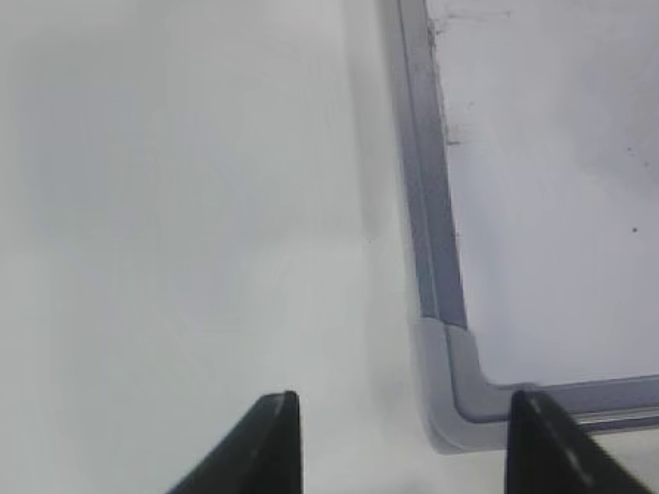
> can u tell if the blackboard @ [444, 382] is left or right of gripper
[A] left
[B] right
B
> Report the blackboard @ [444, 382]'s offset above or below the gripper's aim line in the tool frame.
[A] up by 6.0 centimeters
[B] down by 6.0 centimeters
B
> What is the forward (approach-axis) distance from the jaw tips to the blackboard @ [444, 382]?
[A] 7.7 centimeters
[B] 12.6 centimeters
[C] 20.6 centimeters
B
